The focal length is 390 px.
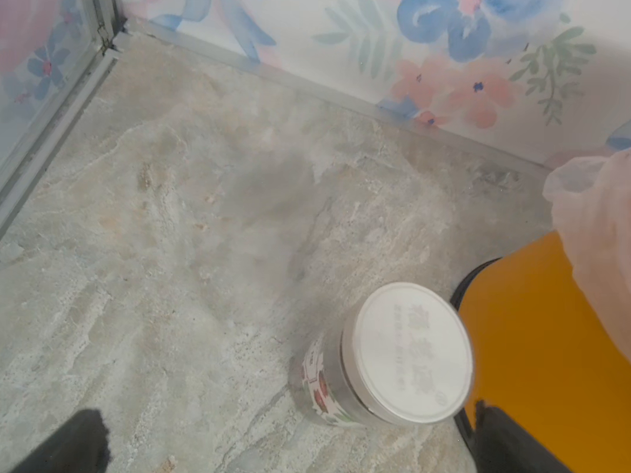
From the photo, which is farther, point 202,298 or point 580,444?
point 202,298

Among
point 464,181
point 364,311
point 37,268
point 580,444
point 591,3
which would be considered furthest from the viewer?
point 464,181

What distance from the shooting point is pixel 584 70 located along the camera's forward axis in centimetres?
42.1

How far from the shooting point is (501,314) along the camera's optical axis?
33.1 centimetres

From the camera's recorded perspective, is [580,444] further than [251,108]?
No

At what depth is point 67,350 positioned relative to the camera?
30.6 cm

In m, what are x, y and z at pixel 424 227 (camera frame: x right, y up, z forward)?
(0.116, 0.011, 0.434)

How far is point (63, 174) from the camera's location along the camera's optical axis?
35.3 centimetres

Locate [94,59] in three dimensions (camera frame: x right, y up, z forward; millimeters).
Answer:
(-252, 189, 419)

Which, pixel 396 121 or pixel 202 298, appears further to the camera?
pixel 396 121

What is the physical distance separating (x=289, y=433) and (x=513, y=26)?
1.362 ft

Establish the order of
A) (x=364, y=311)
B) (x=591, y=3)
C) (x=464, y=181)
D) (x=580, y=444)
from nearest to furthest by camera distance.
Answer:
(x=364, y=311) < (x=580, y=444) < (x=591, y=3) < (x=464, y=181)

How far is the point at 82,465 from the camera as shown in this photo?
0.084 m

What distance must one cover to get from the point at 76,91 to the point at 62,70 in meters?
0.050

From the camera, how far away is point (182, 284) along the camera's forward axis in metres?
0.346

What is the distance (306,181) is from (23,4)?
1.037 feet

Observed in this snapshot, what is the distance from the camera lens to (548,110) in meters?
0.469

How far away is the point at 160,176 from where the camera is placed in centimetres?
37.5

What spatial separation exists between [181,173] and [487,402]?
32.8cm

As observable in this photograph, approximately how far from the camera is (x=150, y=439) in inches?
11.85

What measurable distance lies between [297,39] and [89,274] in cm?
32.6

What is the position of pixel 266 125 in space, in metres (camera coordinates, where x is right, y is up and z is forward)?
(-0.056, 0.117, 0.429)

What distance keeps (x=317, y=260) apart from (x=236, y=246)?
7.8cm
